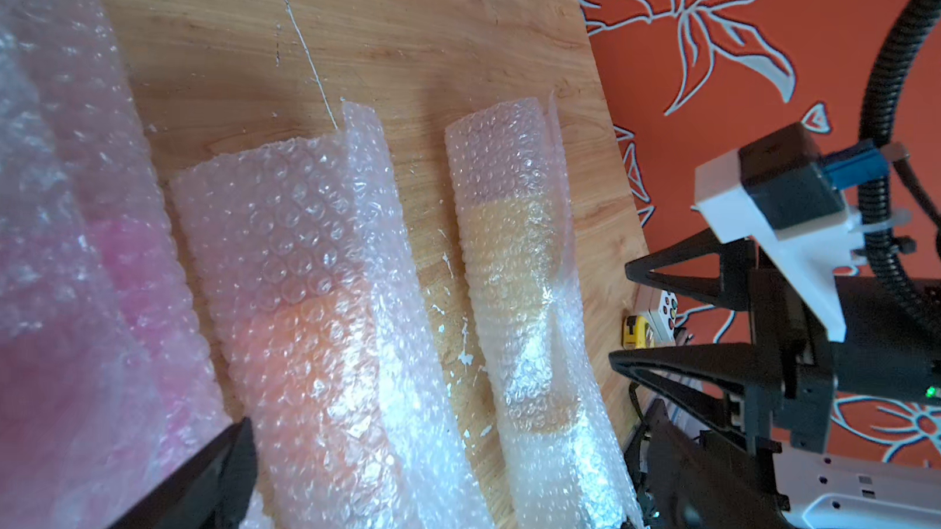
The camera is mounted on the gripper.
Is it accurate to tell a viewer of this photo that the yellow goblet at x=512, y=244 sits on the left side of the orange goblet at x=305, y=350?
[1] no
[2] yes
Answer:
1
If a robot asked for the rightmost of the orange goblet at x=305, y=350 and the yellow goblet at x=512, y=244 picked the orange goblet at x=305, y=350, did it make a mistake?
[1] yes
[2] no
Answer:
1
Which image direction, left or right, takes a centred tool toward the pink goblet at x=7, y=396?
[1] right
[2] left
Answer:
2
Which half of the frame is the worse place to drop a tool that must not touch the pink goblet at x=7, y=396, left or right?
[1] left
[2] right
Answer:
1
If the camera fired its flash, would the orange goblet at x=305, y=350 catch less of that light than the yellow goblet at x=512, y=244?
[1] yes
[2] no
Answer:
2
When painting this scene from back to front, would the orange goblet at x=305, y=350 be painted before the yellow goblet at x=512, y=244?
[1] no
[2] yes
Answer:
1
